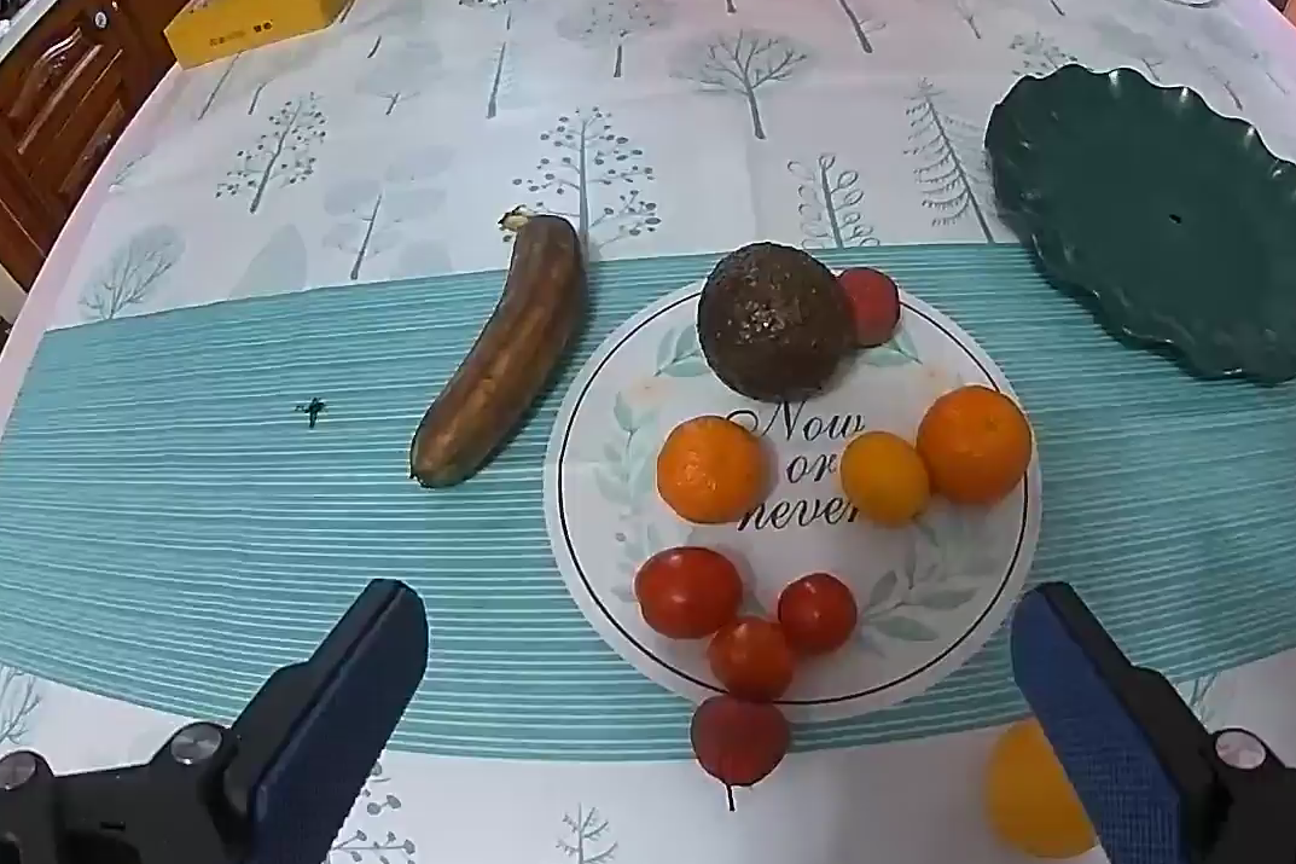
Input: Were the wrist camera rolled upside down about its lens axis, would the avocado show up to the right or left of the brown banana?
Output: left
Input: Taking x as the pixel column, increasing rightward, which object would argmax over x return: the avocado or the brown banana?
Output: the avocado
